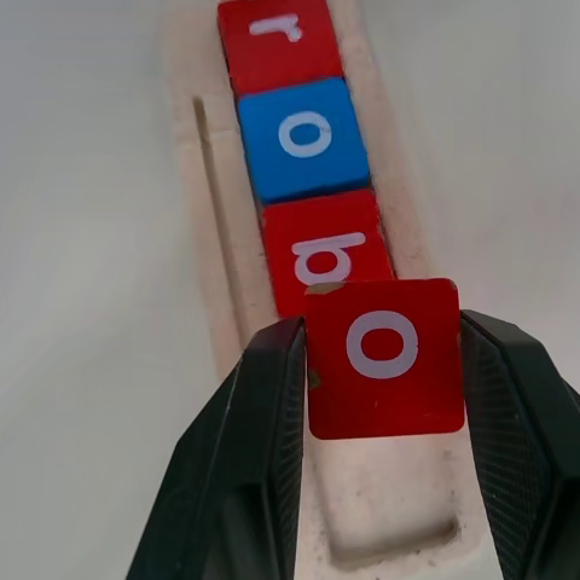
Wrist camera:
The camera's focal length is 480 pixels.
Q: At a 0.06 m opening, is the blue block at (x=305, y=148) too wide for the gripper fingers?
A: No
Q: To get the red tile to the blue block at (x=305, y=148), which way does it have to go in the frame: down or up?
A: Up
